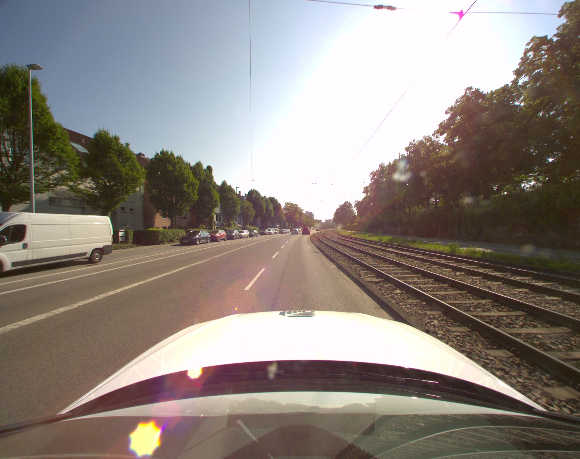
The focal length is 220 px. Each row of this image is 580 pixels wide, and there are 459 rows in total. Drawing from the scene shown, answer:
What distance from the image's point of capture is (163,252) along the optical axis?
16.0 metres

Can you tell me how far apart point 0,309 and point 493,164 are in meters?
31.6

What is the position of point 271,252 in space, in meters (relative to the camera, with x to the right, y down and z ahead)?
(-1.47, 1.53, 14.05)

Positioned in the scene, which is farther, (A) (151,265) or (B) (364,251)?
(B) (364,251)

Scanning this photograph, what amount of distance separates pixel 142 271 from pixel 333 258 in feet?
25.8

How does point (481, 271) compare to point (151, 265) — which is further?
point (151, 265)

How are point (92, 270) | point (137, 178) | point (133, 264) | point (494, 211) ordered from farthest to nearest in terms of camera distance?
point (137, 178) > point (494, 211) > point (133, 264) > point (92, 270)

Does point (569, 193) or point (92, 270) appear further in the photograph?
point (569, 193)

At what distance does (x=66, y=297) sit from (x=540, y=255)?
52.7ft

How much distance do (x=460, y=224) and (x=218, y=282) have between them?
21383 mm

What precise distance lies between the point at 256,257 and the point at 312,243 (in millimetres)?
11477

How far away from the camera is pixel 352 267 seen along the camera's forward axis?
8.32 metres

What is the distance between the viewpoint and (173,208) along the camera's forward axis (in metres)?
25.2

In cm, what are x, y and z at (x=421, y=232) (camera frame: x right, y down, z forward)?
(1559, 55, 2654)

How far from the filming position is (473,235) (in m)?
17.6

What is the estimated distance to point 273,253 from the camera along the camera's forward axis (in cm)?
1317

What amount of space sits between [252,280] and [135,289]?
2.96 metres

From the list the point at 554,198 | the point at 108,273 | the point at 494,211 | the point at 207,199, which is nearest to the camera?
the point at 108,273

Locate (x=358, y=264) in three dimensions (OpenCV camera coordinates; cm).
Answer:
(270, 150, 909)

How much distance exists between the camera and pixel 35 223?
8755mm

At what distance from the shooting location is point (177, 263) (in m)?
9.75

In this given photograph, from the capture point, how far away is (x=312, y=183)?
69.8 ft

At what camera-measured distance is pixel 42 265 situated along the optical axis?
9.05m
